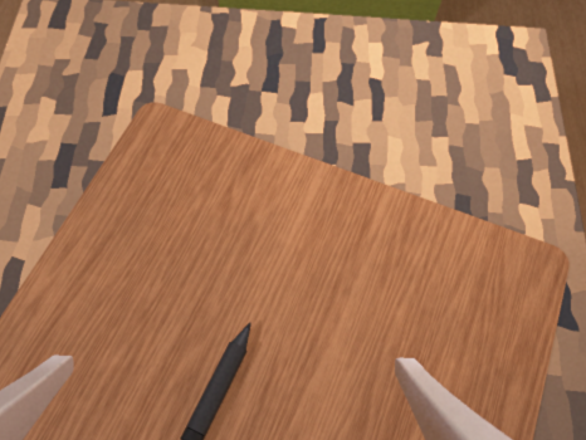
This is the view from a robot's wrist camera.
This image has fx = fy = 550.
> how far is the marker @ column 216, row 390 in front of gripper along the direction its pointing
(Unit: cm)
24 centimetres
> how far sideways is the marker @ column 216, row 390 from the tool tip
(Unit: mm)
left: 31 millimetres
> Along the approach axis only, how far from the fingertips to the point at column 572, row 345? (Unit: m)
0.28 metres
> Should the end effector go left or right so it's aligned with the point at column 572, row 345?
right
